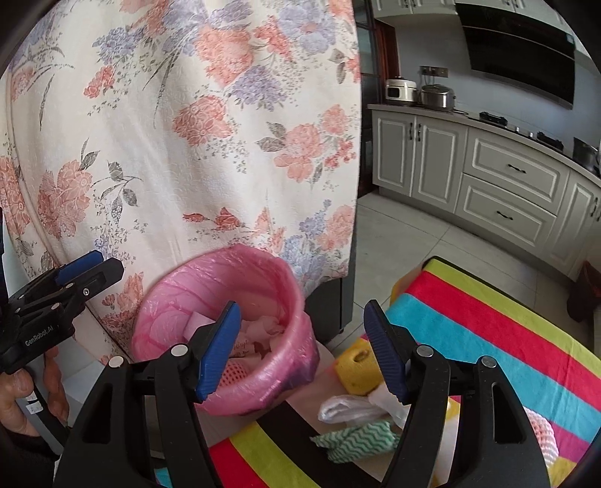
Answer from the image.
1. How far apart, point to point, are the white plastic wrapper at pixel (349, 409) and the yellow sponge at pixel (355, 366) (m)? Leave out the unit.
0.051
2. Estimate how far from the lens the striped tablecloth at pixel (488, 338) is. Give it in m. Leave out the unit.
0.239
3. What depth does the camera see pixel (213, 226) at (m)? Leave out the unit.
0.351
4. Please determine whether pixel (254, 173) is closer to the camera than the yellow sponge at pixel (355, 366).
no
5. farther from camera: the green-and-white cloth at pixel (357, 439) than the white plastic wrapper at pixel (349, 409)?
no
6. Now find how far the striped tablecloth at pixel (488, 338) is from the green-and-white cloth at pixel (357, 439). Give it in m. Leave out the unit.
0.242
7. How far does the camera sit from the bin at pixel (210, 270) (m)? Leave out the unit.
0.367
8. What is the direct line distance between pixel (412, 171) and the bin at pixel (210, 270) (m)? Leave out the unit.
1.632
